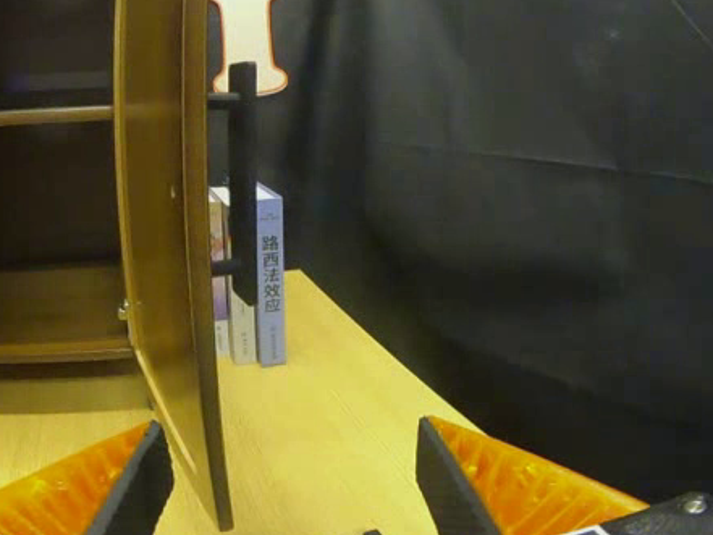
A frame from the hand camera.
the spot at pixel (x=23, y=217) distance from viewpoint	24 inches
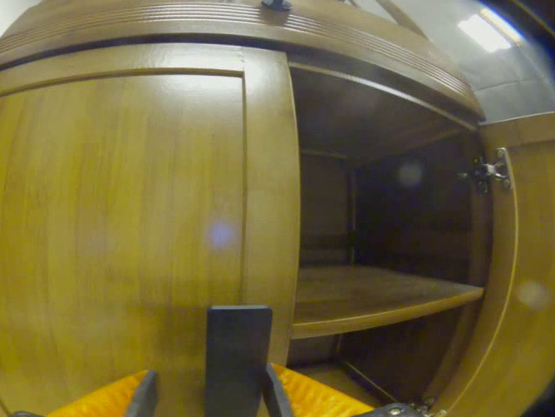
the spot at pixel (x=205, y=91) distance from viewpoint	7 inches
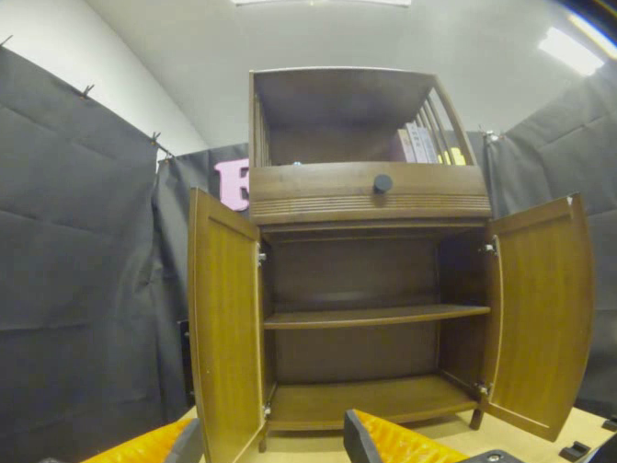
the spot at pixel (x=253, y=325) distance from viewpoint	25 inches
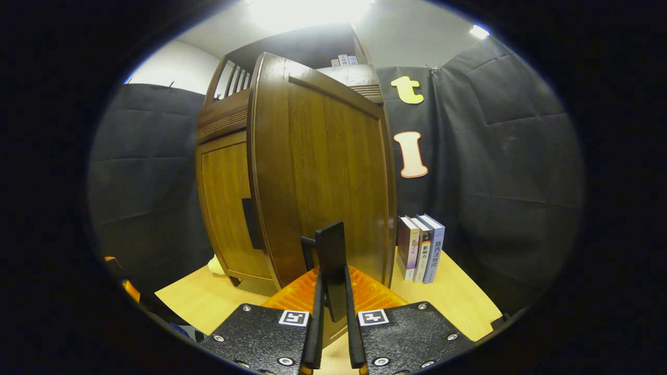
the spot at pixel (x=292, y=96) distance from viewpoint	5 inches
